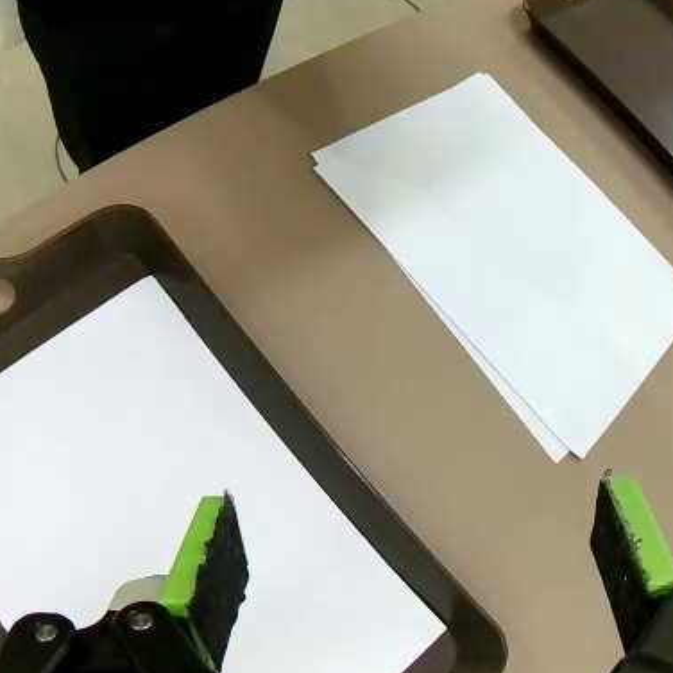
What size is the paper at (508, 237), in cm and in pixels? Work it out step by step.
Actual span ~ 30.0 cm
Edge pixels: (395, 115), (642, 383)
Span in the image = sqrt((642 - 395)**2 + (383 - 115)**2) = 364 px
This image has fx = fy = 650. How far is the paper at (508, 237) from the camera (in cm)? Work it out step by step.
Distance from the camera = focal length * actual span / span in the image = 650 * 30.0 / 364 = 53.6 cm
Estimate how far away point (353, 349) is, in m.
0.434
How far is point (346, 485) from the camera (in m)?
0.381
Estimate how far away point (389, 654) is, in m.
0.354
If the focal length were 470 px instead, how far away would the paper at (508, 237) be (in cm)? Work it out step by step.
Distance from the camera = focal length * actual span / span in the image = 470 * 30.0 / 364 = 38.7 cm
